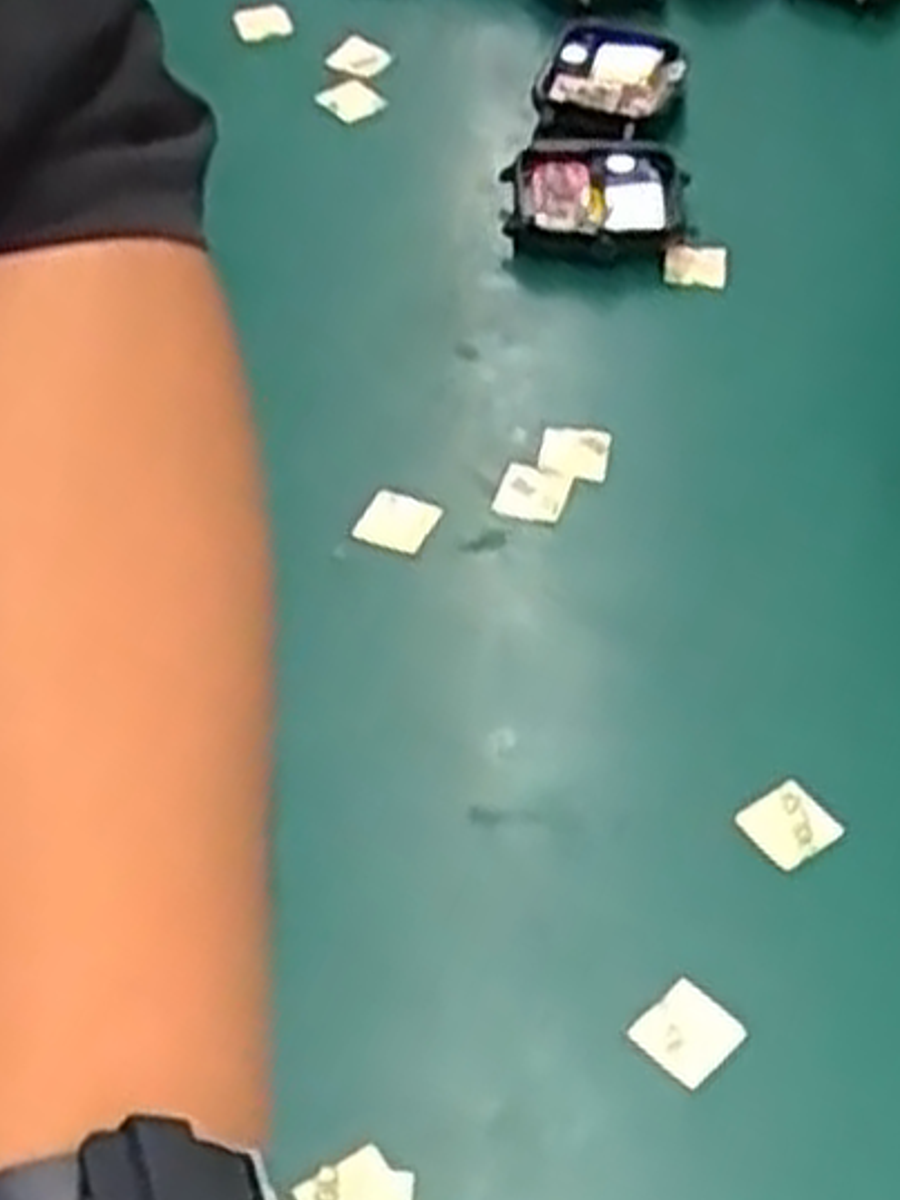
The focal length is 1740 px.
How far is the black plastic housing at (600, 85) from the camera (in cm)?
48.6
